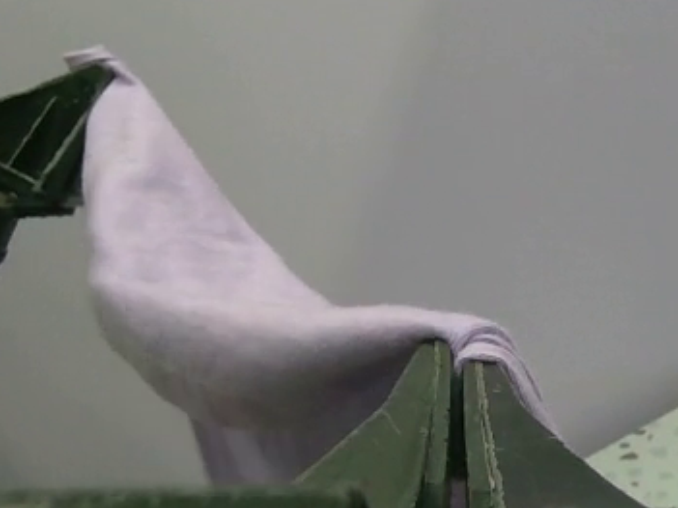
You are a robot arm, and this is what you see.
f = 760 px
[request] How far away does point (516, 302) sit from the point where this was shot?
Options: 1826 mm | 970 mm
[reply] 970 mm
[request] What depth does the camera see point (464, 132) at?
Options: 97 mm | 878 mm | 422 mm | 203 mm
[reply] 878 mm
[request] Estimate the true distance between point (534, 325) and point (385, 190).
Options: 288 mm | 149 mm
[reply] 288 mm
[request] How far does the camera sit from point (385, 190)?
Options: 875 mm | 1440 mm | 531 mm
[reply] 875 mm
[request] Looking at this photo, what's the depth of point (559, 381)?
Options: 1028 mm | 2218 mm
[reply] 1028 mm
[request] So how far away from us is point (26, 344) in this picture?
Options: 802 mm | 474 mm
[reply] 802 mm
